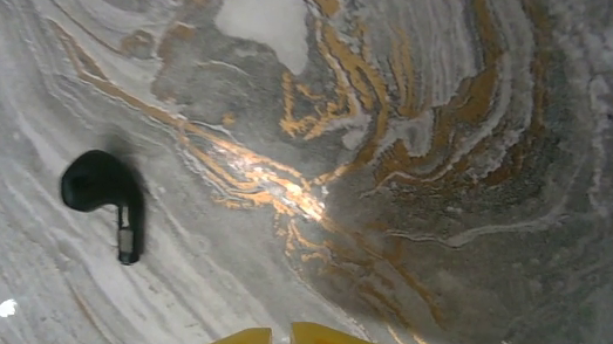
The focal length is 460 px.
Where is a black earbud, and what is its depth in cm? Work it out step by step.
Location: (99, 180)
Edge pixels: (74, 162), (142, 233)
Size in pixels = sqrt((142 - 74)**2 + (233 - 162)**2) = 98 px
Actual size ~ 2.6 cm
Distance = focal length * actual size / size in pixels = 460 * 2.6 / 98 = 12.2 cm
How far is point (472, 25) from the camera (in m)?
0.074
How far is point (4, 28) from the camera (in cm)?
12.2
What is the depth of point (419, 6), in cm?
7.7
